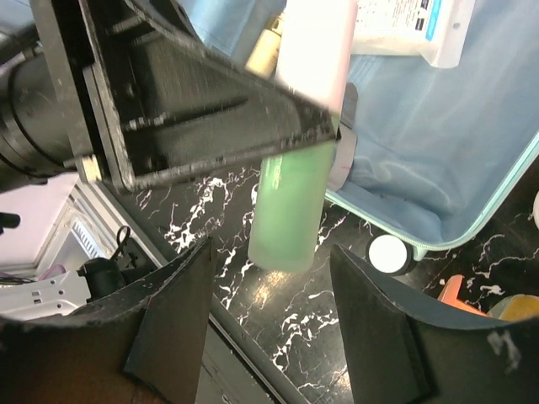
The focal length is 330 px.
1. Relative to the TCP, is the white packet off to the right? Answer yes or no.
yes
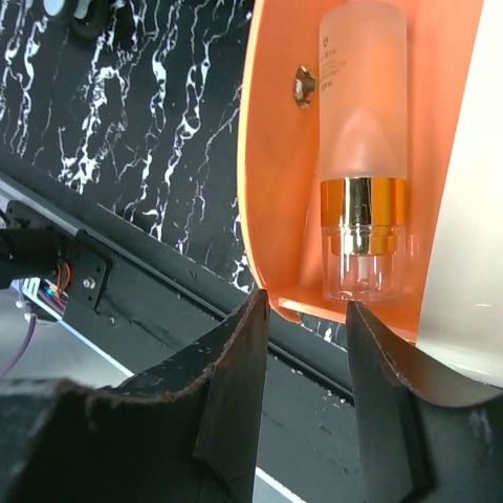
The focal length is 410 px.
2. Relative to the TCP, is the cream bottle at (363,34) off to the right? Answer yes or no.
yes
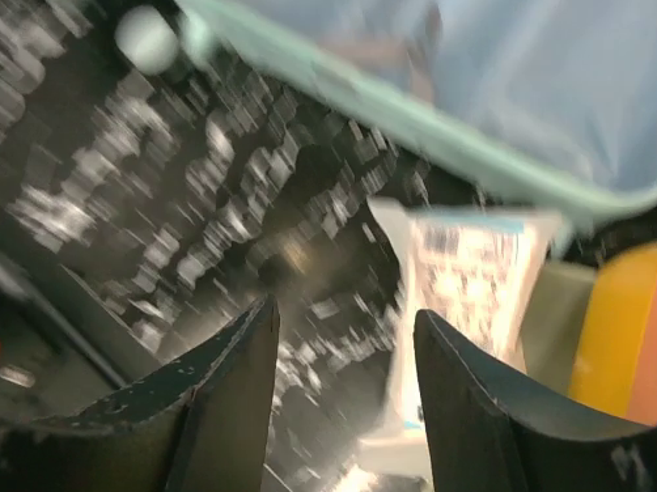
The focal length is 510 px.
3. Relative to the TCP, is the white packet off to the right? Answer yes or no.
yes
